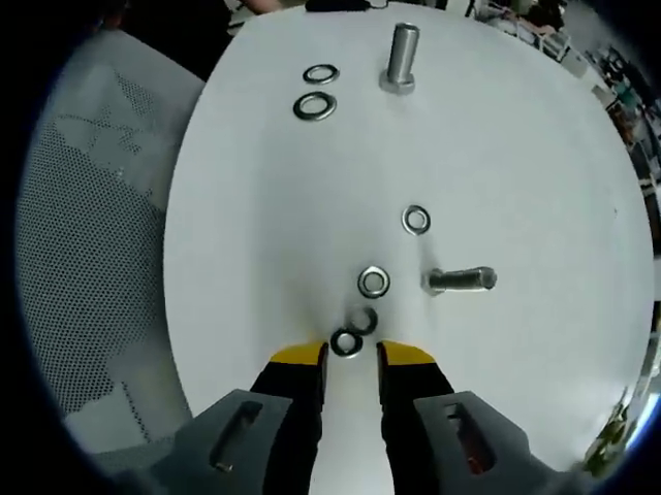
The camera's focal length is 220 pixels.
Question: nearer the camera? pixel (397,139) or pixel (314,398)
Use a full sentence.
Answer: Looking at pixel (397,139) and pixel (314,398), what sits nearer the lens is pixel (314,398).

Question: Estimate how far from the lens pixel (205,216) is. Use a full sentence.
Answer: From the look of it, pixel (205,216) is 140 mm from the camera.

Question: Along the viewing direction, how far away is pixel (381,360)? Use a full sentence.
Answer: Relative to the camera, pixel (381,360) sits at a depth of 91 mm.

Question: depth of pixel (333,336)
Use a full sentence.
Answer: The distance from the camera to pixel (333,336) is 123 mm.

